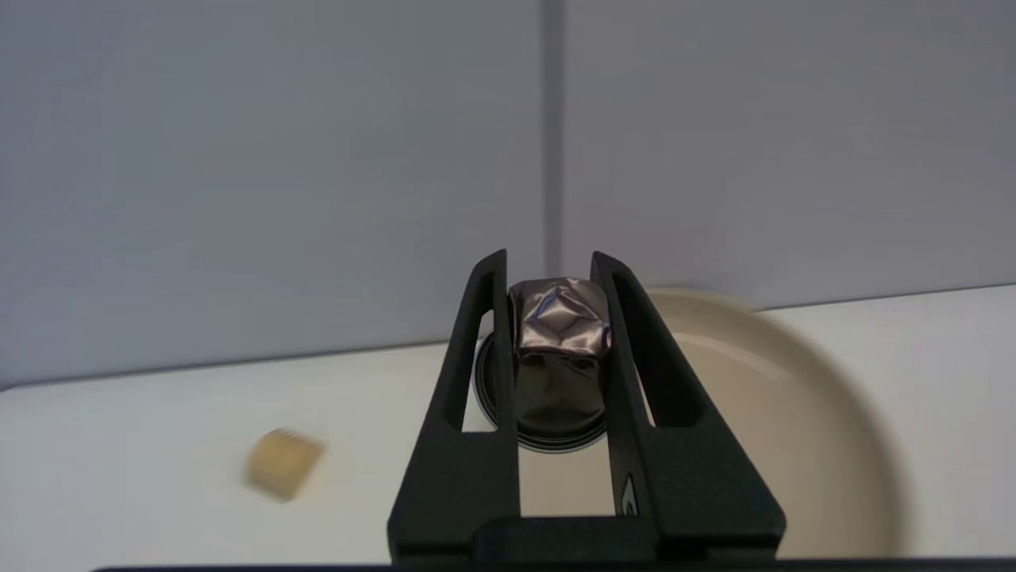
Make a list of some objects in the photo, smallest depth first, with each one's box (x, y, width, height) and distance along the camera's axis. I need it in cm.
yellow cube: [247, 428, 78, 72]; 30.1 cm
beige round plate: [650, 291, 254, 267]; 30.9 cm

